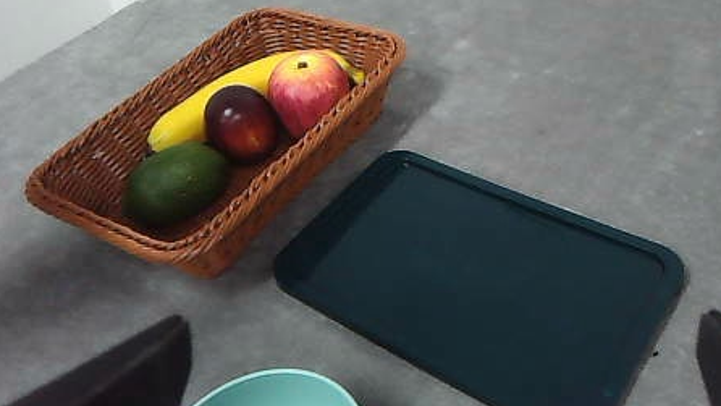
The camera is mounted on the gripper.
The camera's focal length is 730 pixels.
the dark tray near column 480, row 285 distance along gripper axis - 13.3 in
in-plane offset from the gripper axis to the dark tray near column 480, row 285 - right: 1.0 in; down: 7.6 in
